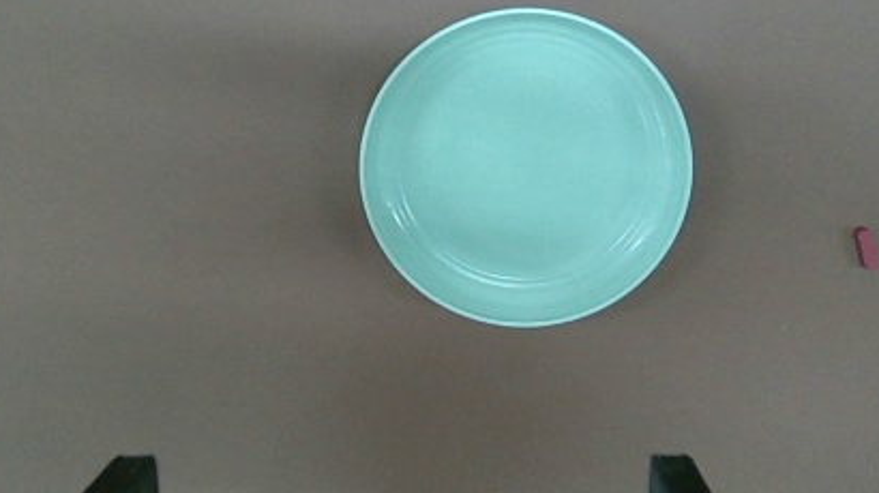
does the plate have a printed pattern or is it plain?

plain and glossy, no print

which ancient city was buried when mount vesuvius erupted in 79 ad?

pompeii was buried by the eruption, along with nearby towns like herculaneum.

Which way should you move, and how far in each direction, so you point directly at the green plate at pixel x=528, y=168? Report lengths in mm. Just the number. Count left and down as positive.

(-53, -26)

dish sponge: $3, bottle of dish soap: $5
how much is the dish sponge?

$3

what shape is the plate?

round

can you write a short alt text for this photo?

an overhead view of a mint green plate on a plain brownish-grey surface, with a small reddish-pink object at the right edge.

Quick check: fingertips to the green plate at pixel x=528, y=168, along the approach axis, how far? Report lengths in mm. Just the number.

354

